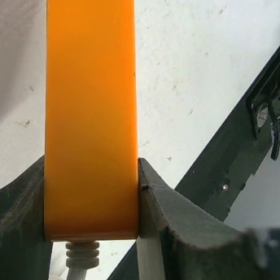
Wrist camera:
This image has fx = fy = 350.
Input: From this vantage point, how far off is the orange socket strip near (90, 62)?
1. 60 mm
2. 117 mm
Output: 2
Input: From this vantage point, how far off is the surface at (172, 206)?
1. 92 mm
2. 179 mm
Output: 1
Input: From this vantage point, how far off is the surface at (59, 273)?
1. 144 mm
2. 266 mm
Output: 2
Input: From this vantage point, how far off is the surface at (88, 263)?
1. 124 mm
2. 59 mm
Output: 1
